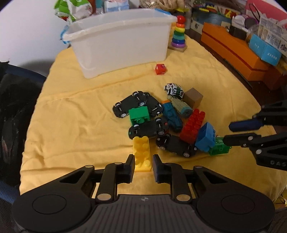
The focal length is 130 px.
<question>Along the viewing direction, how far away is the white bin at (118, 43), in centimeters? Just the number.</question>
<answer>26.4</answer>
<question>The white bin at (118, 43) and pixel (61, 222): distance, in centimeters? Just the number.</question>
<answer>32.8</answer>
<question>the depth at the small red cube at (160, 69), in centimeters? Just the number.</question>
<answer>30.4</answer>
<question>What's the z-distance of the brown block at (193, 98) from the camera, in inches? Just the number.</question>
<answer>9.3</answer>
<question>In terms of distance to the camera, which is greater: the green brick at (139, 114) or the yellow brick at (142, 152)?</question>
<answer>green brick</answer>
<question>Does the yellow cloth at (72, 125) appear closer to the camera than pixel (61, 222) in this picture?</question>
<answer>no</answer>
